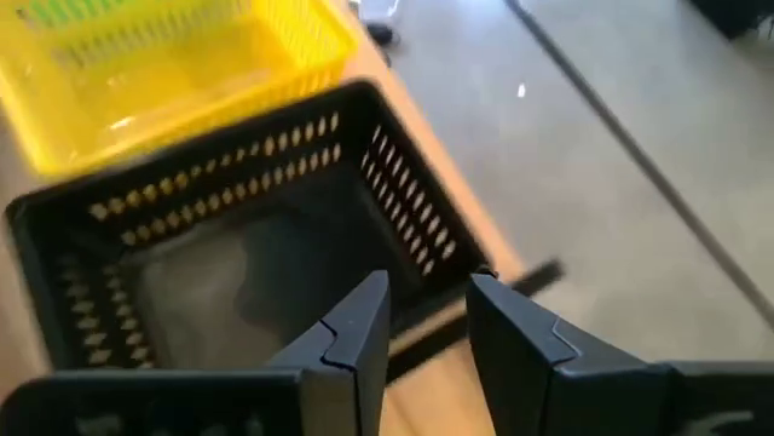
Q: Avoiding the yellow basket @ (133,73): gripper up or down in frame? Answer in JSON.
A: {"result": "down"}
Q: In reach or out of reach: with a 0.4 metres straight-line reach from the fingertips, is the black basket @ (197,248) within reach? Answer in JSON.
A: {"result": true}
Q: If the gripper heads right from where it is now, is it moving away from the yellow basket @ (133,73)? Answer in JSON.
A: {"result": true}
